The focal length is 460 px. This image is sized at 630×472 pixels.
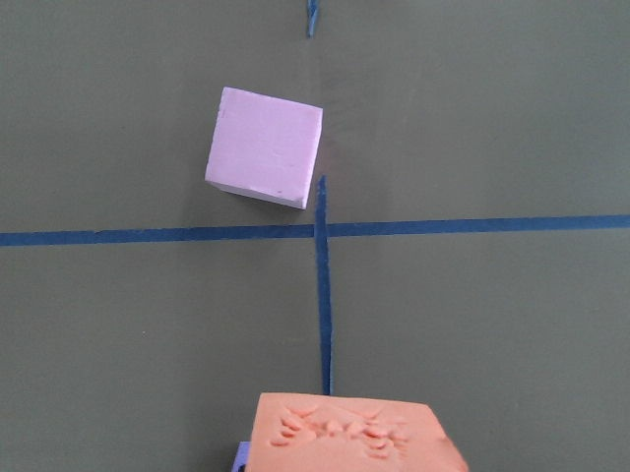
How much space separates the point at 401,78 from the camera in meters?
0.342

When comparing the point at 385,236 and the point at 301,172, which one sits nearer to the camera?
the point at 301,172

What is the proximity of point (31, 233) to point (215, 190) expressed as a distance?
14.0 cm

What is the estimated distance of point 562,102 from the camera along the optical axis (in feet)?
1.123

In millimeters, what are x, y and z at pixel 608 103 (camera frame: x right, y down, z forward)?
(221, -101, 343)

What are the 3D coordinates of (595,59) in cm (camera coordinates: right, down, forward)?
(21.1, -13.5, 34.3)

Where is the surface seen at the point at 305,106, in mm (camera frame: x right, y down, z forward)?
(-6, -81, 281)

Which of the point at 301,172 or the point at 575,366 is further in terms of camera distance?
the point at 575,366

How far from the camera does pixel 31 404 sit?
337mm

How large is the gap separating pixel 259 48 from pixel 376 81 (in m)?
0.091

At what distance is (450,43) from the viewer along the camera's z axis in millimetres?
342

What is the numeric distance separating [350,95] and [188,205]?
0.146m

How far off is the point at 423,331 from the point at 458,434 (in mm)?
81

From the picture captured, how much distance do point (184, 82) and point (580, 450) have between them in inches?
15.96

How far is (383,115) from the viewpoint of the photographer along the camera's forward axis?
341mm

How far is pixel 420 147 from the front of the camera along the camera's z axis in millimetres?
341

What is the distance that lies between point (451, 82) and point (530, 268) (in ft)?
0.498

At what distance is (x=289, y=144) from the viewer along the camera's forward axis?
0.280 meters

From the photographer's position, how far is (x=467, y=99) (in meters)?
0.342

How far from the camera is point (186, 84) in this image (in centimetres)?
33.9
